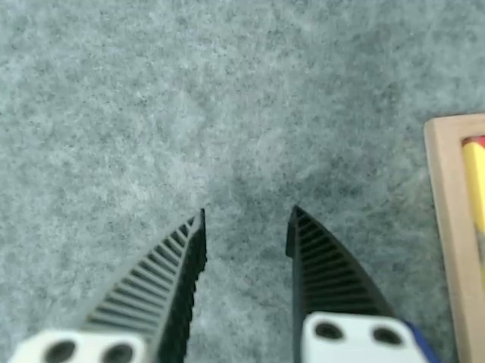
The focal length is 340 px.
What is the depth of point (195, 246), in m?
0.112
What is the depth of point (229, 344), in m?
0.148
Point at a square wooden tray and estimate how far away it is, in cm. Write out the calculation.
Location: (445, 132)
Edge pixels: (454, 116), (454, 331)
Size in pixels = 331 - 116 = 215 px
Physical size ≈ 9.2 cm
Distance = focal length × physical size / size in pixels = 340 × 9.2 / 215 = 14.5 cm
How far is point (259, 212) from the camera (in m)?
0.154
